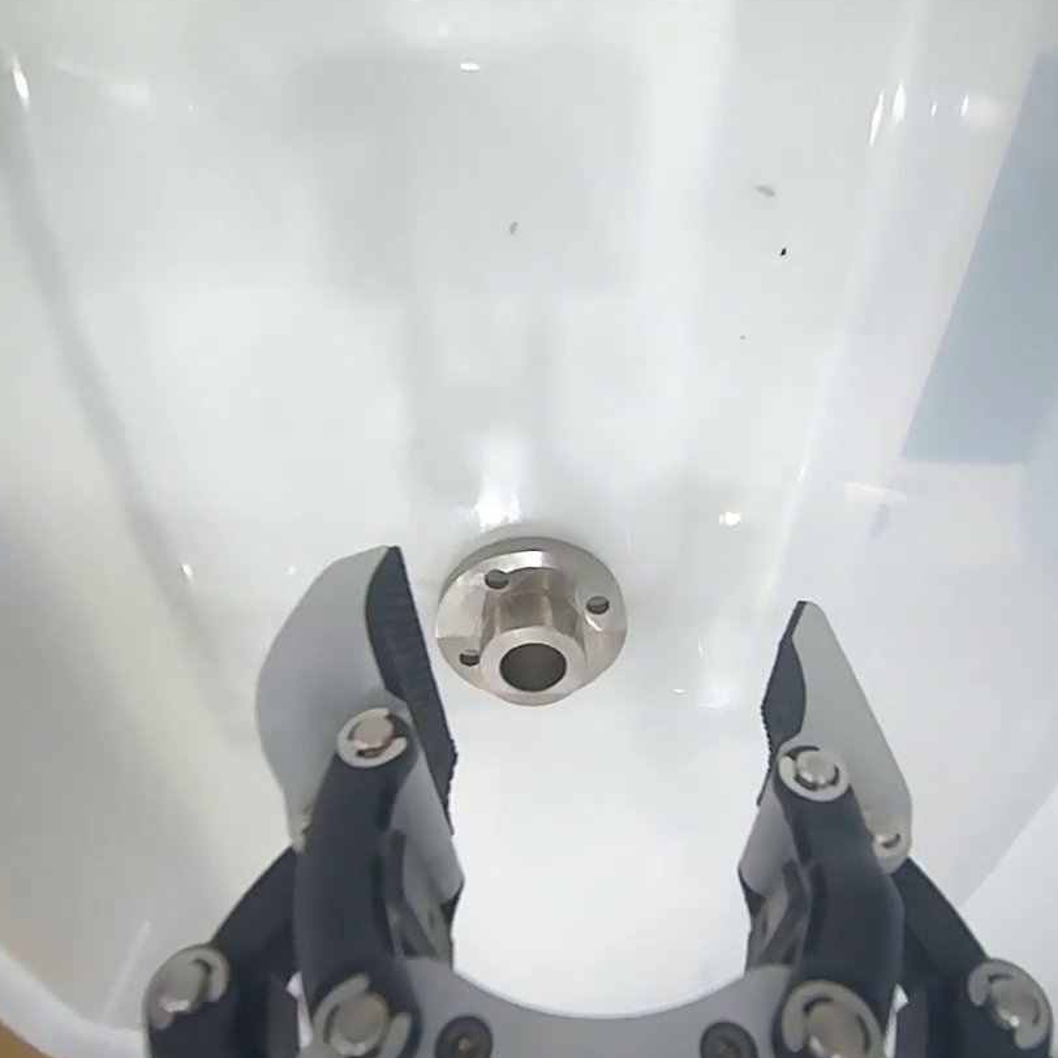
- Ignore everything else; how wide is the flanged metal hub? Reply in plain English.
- Roughly 5.3 centimetres.
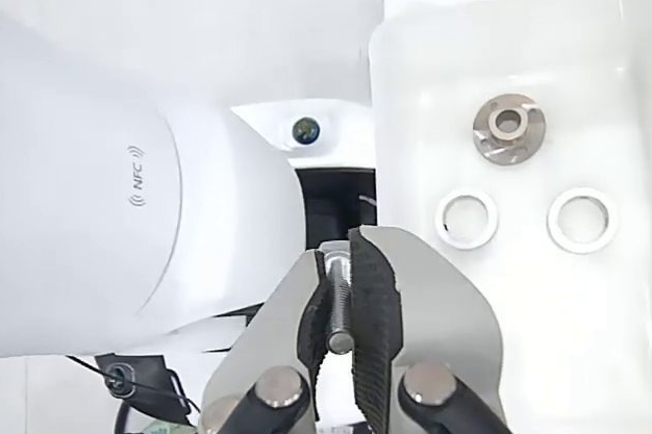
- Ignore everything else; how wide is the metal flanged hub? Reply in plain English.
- Roughly 5.6 centimetres.
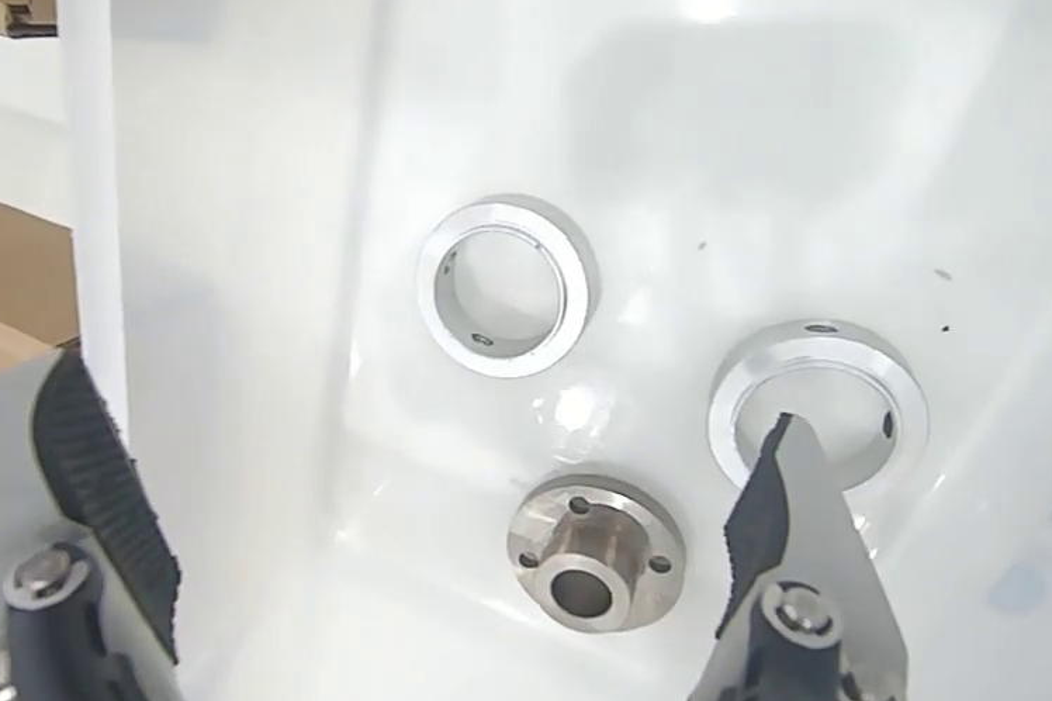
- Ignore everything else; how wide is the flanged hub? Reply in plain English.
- Roughly 5.5 centimetres.
